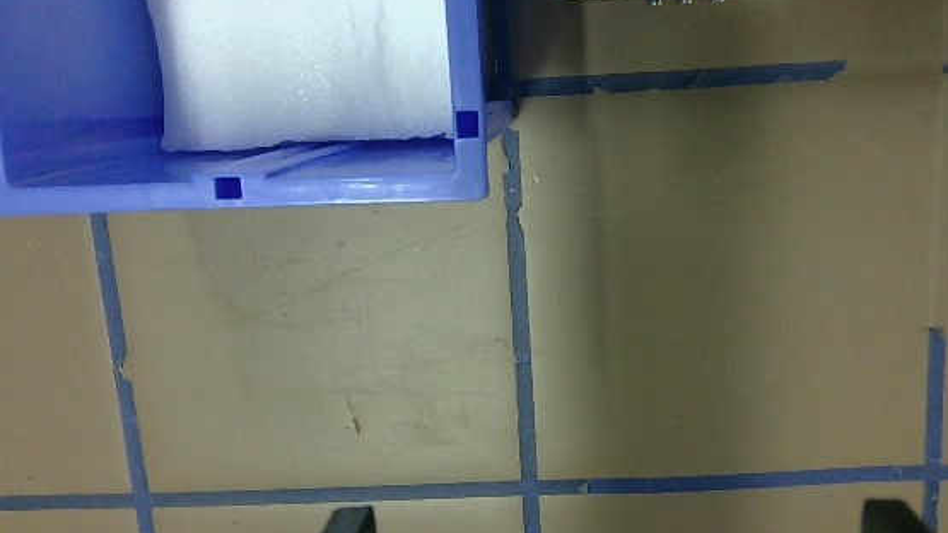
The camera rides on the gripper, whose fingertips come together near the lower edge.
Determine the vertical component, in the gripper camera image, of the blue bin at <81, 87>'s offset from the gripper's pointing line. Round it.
Up 10 centimetres

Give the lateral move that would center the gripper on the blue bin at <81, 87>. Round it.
Left 23 centimetres

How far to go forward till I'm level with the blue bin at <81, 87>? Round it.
~21 centimetres

